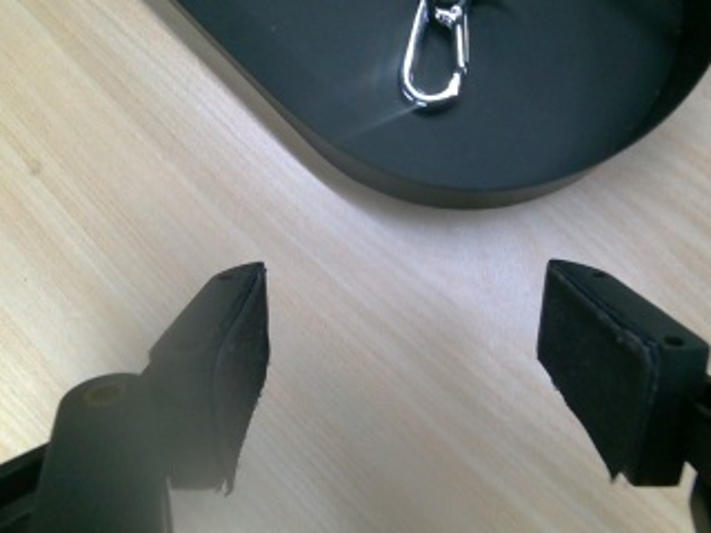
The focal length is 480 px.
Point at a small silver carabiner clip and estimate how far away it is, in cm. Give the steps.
Pixel: (418, 96)
Edge pixels: (406, 51), (468, 54)
Size in pixels = sqrt((468 - 406)**2 + (54 - 51)**2) = 62 px
Actual size ~ 2.2 cm
Distance from the camera = focal length * actual size / size in pixels = 480 * 2.2 / 62 = 17.0 cm
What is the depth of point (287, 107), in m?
0.163
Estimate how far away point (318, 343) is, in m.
0.166
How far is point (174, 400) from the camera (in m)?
0.067
